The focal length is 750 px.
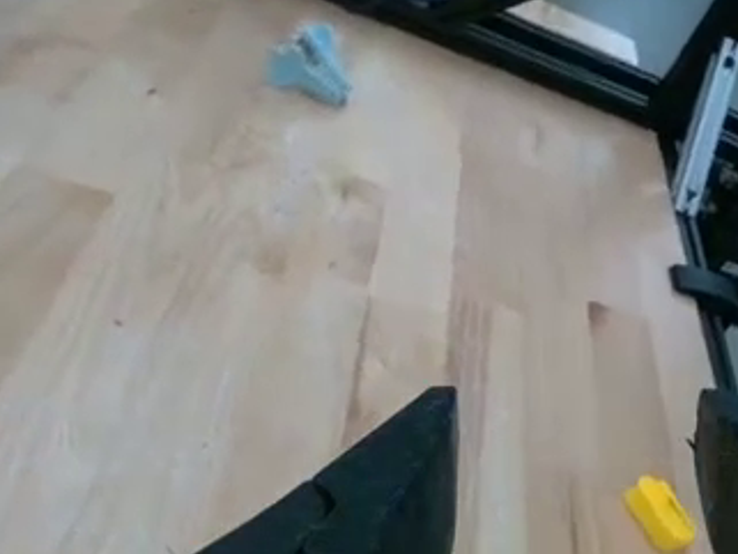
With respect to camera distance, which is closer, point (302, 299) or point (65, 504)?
point (65, 504)

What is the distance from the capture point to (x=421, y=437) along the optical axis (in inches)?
3.41

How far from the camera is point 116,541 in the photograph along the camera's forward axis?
0.300 meters

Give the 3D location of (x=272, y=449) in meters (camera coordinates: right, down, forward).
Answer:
(-0.041, 0.077, 0.343)

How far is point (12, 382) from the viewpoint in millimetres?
332

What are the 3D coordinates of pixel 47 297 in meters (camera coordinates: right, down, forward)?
(-0.142, 0.009, 0.365)

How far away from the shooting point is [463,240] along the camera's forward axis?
1.563 ft

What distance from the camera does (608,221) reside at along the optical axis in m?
0.540

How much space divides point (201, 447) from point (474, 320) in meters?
0.171

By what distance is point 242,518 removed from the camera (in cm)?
31.9

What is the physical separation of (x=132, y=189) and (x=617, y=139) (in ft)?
1.323

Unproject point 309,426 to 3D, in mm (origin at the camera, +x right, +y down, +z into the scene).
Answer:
(-26, 69, 355)

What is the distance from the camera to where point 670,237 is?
55.1 centimetres

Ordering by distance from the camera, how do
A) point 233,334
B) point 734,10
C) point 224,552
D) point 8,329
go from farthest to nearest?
point 734,10
point 233,334
point 8,329
point 224,552

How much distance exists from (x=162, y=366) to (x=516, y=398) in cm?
17.9

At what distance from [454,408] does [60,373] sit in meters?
0.276

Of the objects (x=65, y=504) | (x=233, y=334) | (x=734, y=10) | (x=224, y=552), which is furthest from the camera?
(x=734, y=10)

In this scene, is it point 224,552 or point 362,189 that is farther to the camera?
point 362,189

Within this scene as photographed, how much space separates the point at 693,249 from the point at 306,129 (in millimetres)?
304

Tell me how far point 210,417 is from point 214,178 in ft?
0.516

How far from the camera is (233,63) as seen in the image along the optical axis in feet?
1.732

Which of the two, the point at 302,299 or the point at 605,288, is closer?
the point at 302,299

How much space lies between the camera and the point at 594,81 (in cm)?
64.5
